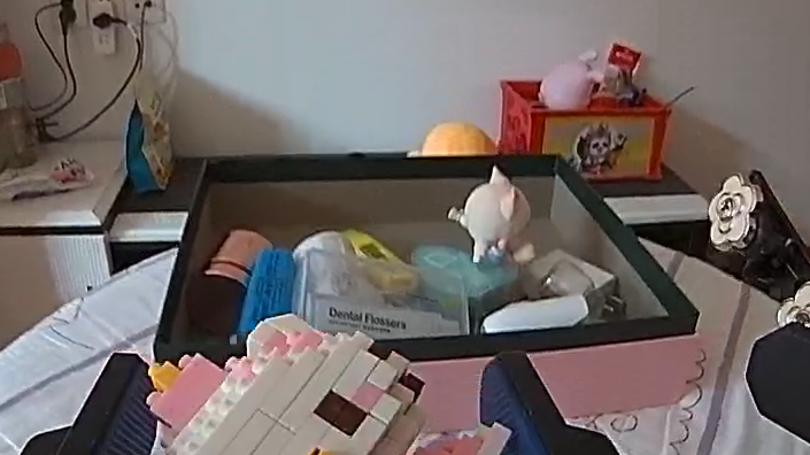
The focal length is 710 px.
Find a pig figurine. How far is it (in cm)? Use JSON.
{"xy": [498, 214], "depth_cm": 41.5}
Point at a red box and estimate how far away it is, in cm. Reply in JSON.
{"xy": [612, 141], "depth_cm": 136.9}
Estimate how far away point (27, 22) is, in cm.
142.5
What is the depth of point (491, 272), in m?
0.412
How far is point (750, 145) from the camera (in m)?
1.618
